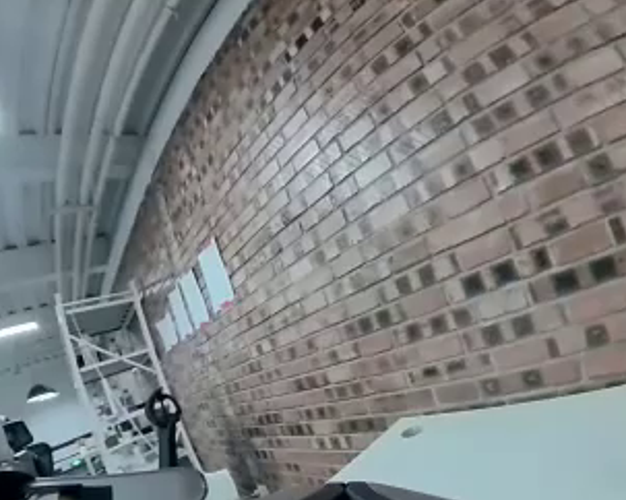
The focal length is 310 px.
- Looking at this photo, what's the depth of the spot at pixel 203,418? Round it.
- 6 ft
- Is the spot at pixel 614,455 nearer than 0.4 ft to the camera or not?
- No
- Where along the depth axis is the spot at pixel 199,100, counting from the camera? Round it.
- 5 ft
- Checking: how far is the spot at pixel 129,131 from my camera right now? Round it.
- 7 ft
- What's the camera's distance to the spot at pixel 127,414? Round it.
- 7 ft
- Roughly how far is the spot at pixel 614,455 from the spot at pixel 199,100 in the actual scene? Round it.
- 6 ft
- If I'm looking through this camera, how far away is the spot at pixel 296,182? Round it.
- 3 ft
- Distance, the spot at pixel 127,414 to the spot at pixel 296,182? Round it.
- 7 ft
